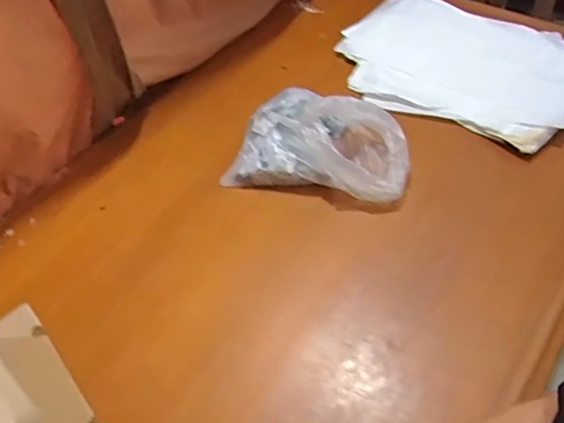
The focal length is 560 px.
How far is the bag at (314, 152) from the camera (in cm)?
87.5
